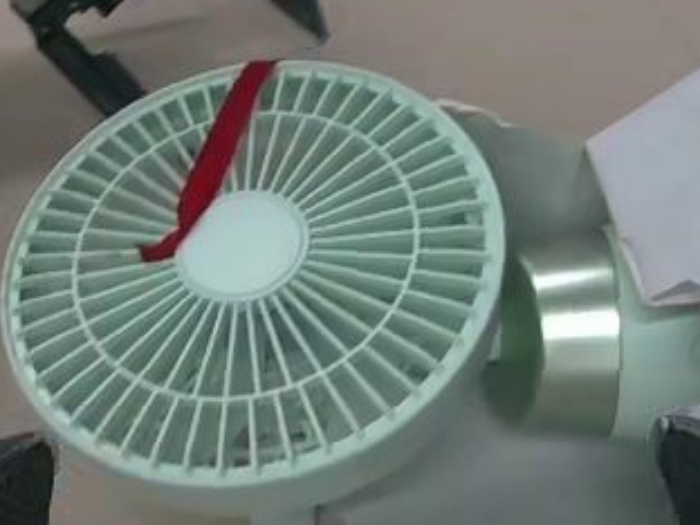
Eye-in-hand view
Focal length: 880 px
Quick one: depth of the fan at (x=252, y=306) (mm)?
233mm

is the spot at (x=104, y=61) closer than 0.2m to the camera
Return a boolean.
False

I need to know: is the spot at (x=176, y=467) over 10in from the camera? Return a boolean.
False

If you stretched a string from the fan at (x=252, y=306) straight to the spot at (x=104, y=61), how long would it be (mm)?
151mm

